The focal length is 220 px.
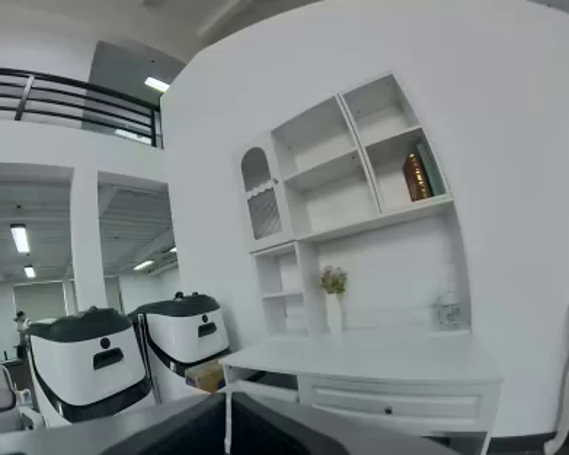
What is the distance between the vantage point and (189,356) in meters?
1.061

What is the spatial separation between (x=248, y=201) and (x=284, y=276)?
21.02 inches

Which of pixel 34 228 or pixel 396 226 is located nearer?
pixel 396 226

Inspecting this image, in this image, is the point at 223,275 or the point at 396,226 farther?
the point at 223,275

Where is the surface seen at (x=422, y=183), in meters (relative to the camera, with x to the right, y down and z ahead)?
(0.602, -0.208, 0.957)

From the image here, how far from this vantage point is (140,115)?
2488mm

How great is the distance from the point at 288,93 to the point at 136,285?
22.196 feet

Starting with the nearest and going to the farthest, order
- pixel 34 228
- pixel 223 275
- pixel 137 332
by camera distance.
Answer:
pixel 137 332 < pixel 223 275 < pixel 34 228

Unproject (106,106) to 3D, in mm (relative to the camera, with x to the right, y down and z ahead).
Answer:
(-2033, -1658, 2125)

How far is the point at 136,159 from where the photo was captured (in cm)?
204.2

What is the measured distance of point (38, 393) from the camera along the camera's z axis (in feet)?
1.341

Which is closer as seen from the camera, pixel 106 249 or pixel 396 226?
pixel 396 226

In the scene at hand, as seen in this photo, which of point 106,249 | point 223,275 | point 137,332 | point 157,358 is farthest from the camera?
point 106,249

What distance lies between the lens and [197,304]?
1.264 meters

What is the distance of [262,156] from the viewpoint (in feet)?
4.218

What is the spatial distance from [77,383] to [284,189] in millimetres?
1361

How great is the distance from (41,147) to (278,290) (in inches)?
91.13

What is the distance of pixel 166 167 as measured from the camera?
2.346m

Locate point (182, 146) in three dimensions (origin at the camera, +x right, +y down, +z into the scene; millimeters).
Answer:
(-1030, -916, 2200)

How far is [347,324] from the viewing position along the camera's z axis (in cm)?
116.1

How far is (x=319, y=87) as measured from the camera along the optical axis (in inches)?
56.52

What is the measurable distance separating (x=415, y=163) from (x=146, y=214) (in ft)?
12.243

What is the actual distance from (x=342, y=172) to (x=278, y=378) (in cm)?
117.5
